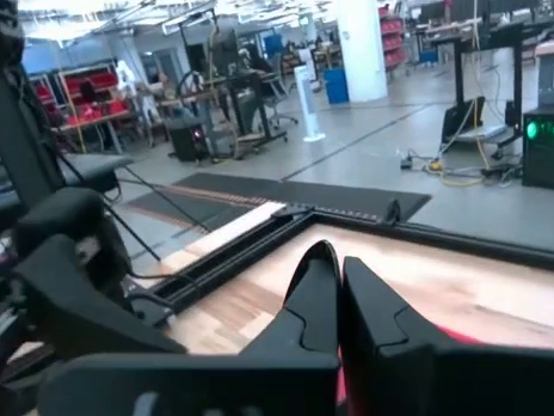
The point at (x=528, y=148) lies at roughly 2.5 m from the camera.
The scene depth at the point at (x=437, y=203) is 2.6 m.
Looking at the point at (x=524, y=42) and the point at (x=536, y=233), the one further back is the point at (x=524, y=42).
Measured from the camera, the closer of the point at (x=402, y=133) and the point at (x=496, y=139) is the point at (x=496, y=139).
From the point at (x=496, y=139) to the point at (x=536, y=233) it is 1.4 m.
The point at (x=528, y=148) and the point at (x=524, y=42) sit about 1.1 m from each other.
